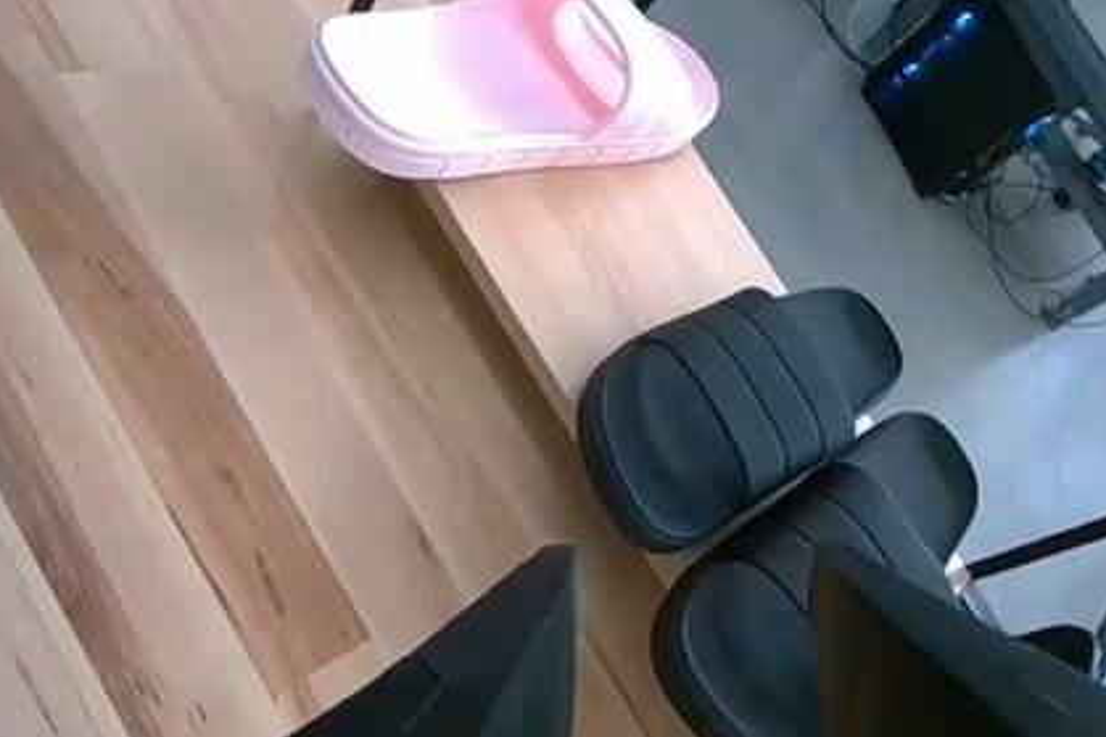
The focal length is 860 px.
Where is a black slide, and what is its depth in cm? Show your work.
Position in the image: (721, 405)
Endpoints: (683, 317), (788, 482)
Span in the image = √((788 - 683)² + (482 - 317)²) = 196 px
Physical span ≈ 8.8 cm
Distance = focal length × physical span / span in the image = 860 × 8.8 / 196 = 38.6 cm
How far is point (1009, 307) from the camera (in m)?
2.851
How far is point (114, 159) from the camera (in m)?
0.368
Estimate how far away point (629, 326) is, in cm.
43.7
